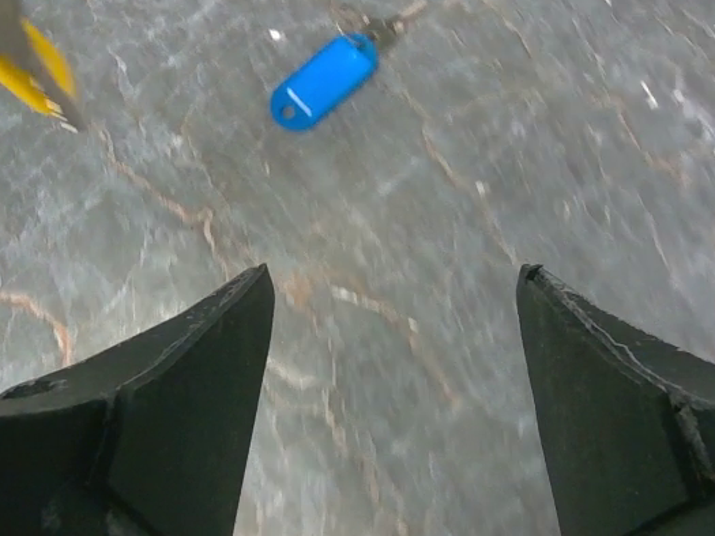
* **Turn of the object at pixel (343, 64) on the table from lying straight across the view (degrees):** 40
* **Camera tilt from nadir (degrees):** 12
